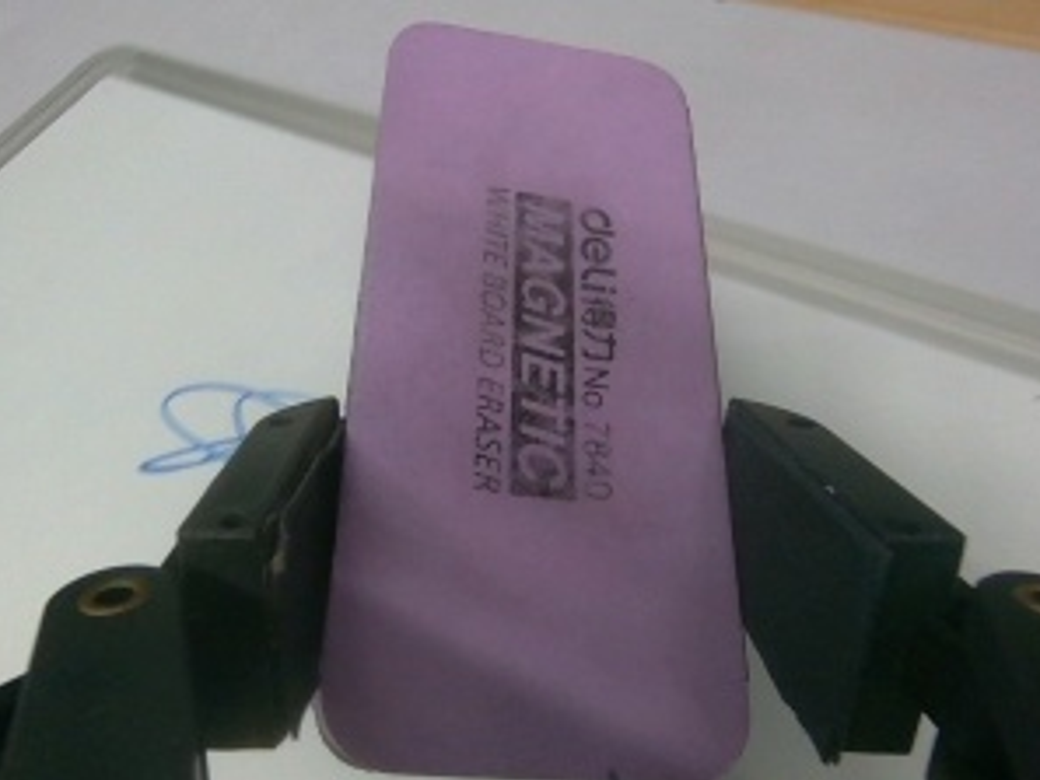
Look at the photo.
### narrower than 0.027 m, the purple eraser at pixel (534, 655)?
no

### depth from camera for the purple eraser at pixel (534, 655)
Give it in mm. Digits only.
85

